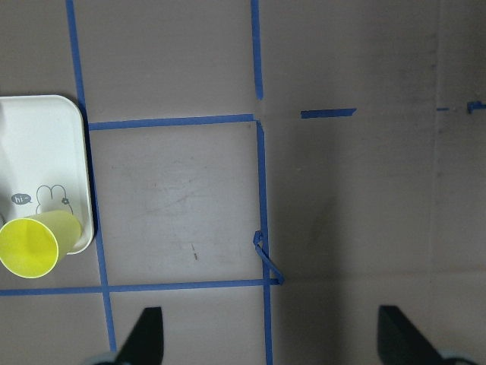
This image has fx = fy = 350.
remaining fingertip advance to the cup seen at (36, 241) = 0.317 meters
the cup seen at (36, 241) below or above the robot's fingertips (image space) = above
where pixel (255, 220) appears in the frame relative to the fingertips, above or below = above
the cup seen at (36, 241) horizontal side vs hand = left
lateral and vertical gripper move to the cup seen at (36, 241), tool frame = left 0.299 meters / down 0.055 meters
